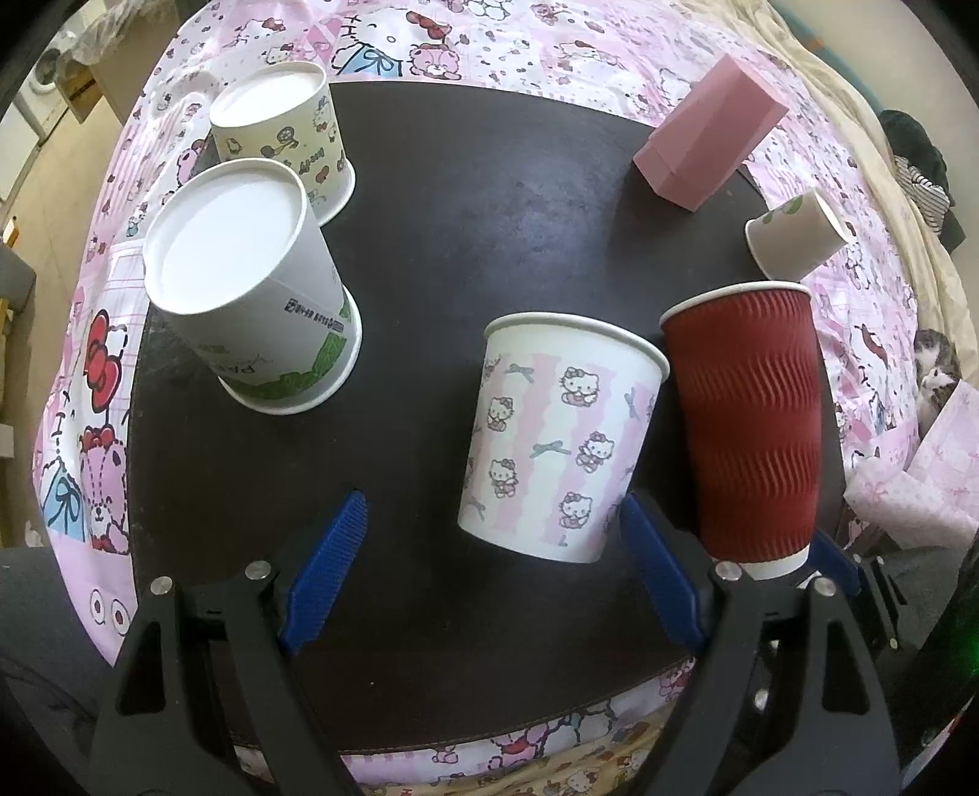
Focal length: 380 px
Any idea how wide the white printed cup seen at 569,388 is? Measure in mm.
~54 millimetres
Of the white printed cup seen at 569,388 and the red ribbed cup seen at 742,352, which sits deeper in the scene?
the red ribbed cup
